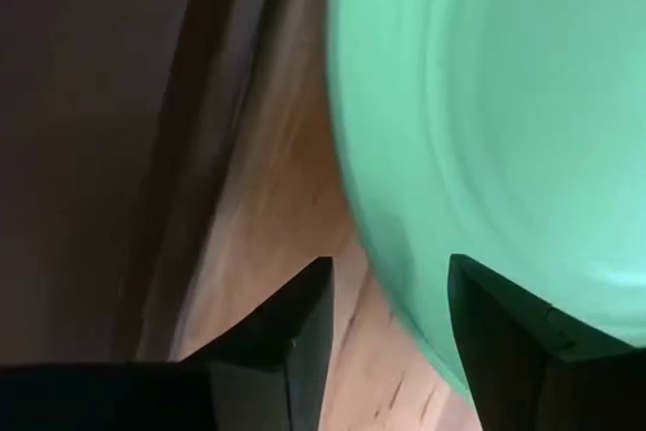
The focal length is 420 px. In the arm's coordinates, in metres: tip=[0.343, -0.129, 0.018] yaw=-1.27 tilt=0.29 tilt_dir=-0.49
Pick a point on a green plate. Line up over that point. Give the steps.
Green plate: pixel (542, 89)
Going straight down, the gripper lands at: (387, 268)
Offset right in the image ≈ 0.056 m
Offset up in the image ≈ 0.050 m
Image right, in the arm's axes = (cos(yaw), sin(yaw)) = (cos(-1.27), sin(-1.27)) = (0.296, -0.955)
Image up, in the arm's axes = (-sin(yaw), cos(yaw)) = (0.955, 0.296)
Move = offset right × image right + offset up × image up = 0.056 × (0.296, -0.955) + 0.050 × (0.955, 0.296) = (0.064, -0.039) m
Target = tip + move = (0.343, -0.129) + (0.064, -0.039) = (0.407, -0.168) m
Length of the move = √(0.064² + (-0.039)²) = 0.075 m
Lined up already (within 0.02 m)? 0.075 ≥ 0.02, so no
